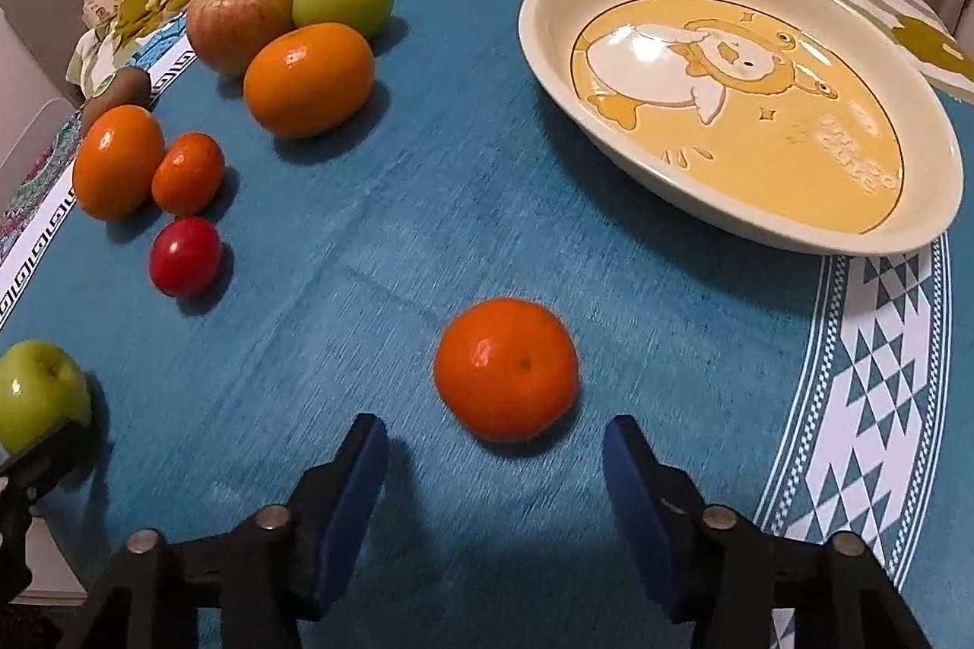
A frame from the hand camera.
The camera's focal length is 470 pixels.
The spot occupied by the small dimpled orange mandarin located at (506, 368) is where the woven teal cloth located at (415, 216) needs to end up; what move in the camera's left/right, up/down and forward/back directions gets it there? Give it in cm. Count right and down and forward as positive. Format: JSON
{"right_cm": 3.0, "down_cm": 4.7, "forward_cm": -5.4}
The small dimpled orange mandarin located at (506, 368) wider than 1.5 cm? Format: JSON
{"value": true}
